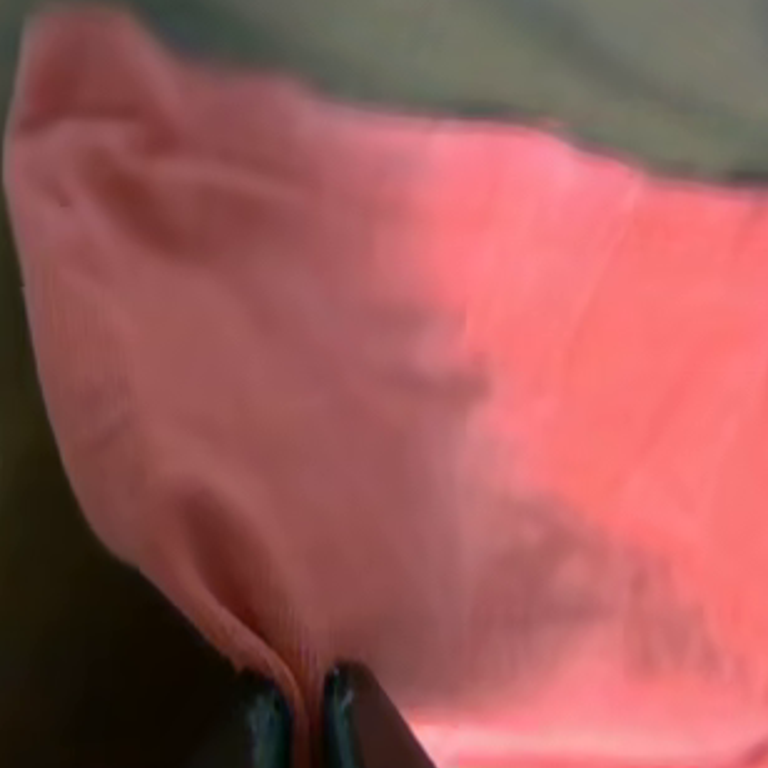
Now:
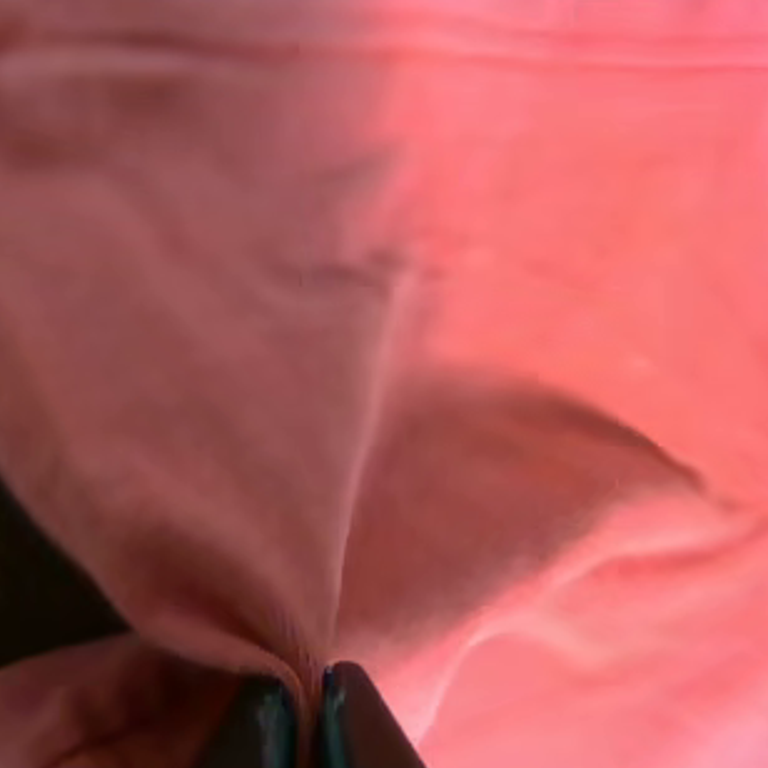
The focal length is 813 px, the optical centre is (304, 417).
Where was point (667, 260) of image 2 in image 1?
[708, 448]
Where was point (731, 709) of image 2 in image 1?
out of view
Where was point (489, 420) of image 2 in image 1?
[543, 612]
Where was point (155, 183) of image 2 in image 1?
[228, 409]
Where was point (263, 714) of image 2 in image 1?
on the gripper
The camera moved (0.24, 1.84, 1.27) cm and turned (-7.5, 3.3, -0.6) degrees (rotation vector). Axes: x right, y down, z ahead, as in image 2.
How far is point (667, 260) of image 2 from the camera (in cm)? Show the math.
In image 1: (708, 448)
Lens distortion: small
Without the rotation = (708, 448) rotated by (7.5, -3.3, 0.6) degrees = (653, 346)
Shift in y = 346 - 260 = 86 px
Pixels from centre = 346 - 417 = -71 px
Depth = (focal length * move down - pixels from centre * move ahead) / shift = (813 * 1.84 - (-71) * 1.27) / 86 = (1495.92 - (-90.17)) / 86 = 1586.09 / 86 = 18.4 cm
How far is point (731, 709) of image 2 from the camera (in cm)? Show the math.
In image 1: out of view, so can't triangulate
Depth by eye: about 19.9 cm
